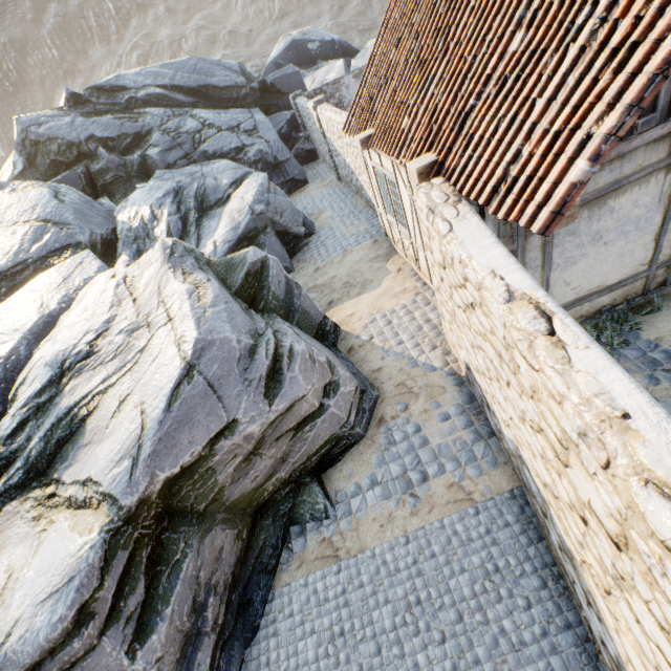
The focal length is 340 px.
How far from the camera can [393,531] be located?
15.1 feet

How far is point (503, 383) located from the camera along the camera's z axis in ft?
11.5

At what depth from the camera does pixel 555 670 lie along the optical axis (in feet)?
10.7

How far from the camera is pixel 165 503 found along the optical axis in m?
3.88

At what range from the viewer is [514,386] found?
3180 mm

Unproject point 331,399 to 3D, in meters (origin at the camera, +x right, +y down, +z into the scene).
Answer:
(-0.05, 0.95, 4.95)

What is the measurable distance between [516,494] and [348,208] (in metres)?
11.2

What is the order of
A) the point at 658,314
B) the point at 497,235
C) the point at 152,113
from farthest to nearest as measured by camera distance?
the point at 152,113 → the point at 658,314 → the point at 497,235

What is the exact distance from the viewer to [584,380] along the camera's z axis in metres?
2.11

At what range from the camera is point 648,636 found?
196 centimetres

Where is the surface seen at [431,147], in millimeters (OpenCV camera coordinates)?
(1478, -2899, 5168)

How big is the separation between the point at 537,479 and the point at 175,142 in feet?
60.5

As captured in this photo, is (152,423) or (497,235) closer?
(152,423)

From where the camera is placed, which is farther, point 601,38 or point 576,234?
point 576,234

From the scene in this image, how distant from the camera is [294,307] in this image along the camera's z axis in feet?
22.5

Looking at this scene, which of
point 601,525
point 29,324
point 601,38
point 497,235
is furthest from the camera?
point 29,324

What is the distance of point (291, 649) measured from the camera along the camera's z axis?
411 cm

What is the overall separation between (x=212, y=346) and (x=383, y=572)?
3627 millimetres

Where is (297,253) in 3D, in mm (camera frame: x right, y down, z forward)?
(-1338, -2879, 11734)

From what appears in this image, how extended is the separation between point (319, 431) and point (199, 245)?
8.19m

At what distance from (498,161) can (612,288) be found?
3109mm

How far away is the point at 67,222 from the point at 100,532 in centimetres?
985
